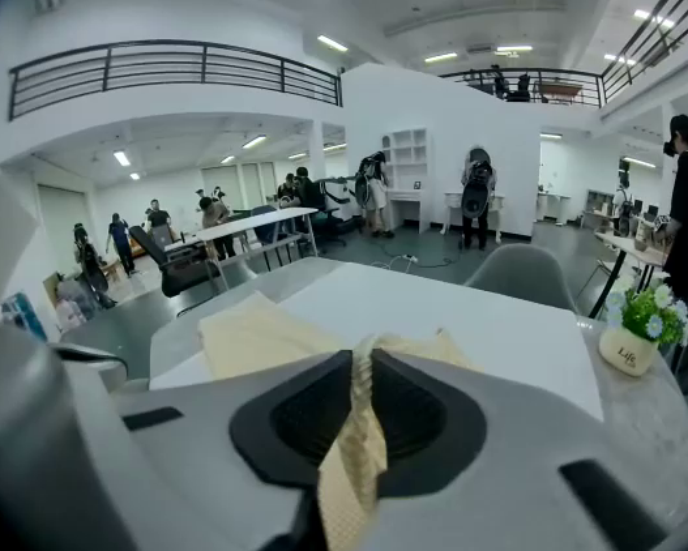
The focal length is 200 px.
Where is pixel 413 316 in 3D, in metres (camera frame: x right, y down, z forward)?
(0.161, 0.099, 0.445)

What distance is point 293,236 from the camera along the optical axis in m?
2.293

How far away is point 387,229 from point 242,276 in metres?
2.644

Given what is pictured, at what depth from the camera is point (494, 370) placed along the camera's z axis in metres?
0.280

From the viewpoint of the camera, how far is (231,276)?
2649 millimetres

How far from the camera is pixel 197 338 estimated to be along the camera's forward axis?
17.28 inches

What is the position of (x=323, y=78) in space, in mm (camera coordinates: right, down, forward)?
(-602, -4571, 3334)

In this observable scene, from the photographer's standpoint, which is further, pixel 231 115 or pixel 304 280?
pixel 231 115

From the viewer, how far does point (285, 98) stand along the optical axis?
2881mm

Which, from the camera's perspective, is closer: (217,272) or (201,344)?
(201,344)

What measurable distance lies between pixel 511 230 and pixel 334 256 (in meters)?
3.122

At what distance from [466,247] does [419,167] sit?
1854 millimetres

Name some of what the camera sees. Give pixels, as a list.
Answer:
- cream cloth [357, 449]

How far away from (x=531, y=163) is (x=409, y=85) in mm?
2695

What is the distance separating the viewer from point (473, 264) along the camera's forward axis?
7.089 ft

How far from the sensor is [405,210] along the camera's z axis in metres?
3.973

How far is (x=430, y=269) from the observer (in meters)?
2.200

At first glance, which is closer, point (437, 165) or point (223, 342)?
point (223, 342)
